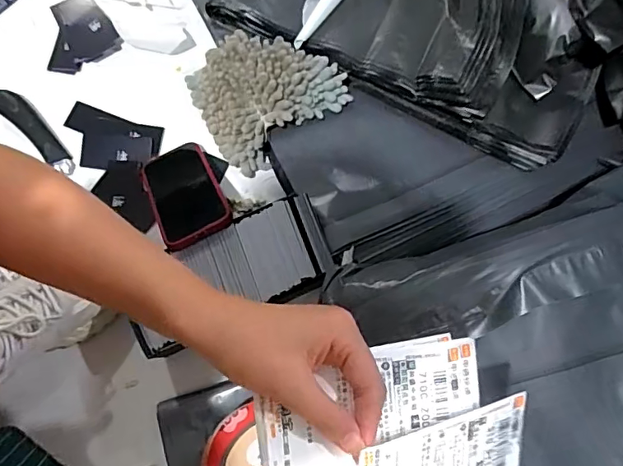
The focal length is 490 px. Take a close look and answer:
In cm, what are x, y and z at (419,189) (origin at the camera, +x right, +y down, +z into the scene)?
(12.7, -5.1, 57.6)

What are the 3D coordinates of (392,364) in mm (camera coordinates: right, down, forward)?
(49, 80, 294)

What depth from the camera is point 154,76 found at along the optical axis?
0.662 meters

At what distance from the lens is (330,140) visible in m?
0.586

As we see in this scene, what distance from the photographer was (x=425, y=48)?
0.570 m

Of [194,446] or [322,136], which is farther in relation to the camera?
[322,136]

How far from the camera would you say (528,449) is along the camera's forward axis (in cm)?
40.0

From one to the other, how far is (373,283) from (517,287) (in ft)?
0.396

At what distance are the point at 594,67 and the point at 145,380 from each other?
0.635 m

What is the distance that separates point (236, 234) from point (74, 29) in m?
0.380

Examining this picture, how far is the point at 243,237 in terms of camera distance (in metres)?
0.525

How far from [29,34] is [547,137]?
27.15 inches

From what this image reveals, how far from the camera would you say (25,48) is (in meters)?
0.666

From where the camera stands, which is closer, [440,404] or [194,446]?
[440,404]

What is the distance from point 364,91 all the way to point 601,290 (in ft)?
1.125

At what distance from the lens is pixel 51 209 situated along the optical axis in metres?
0.310

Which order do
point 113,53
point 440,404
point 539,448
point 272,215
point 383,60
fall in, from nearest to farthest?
point 440,404 → point 539,448 → point 272,215 → point 383,60 → point 113,53

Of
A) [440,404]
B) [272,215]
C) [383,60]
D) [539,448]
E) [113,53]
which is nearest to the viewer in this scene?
[440,404]

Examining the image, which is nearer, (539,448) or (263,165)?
(539,448)

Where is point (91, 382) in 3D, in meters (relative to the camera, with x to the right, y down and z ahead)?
(-0.255, 0.174, 0.561)

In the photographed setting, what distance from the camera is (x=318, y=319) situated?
0.282 meters

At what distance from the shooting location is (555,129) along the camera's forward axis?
571 mm

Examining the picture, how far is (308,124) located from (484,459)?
404mm
